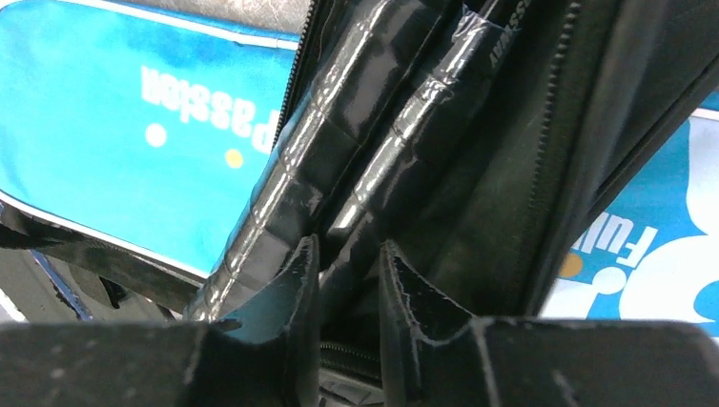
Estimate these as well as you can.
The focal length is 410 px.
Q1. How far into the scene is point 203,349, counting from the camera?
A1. It's roughly 3 cm from the lens.

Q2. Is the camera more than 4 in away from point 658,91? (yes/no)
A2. Yes

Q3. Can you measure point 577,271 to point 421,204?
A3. Estimated: 9 cm.

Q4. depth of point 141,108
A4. I'd say 18 cm.

